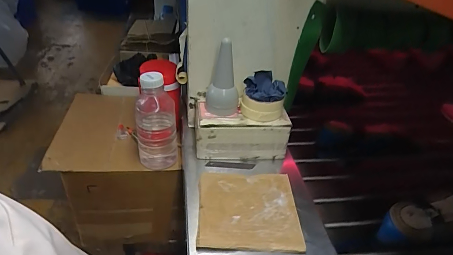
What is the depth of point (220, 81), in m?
0.61
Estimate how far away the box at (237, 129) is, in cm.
70.4
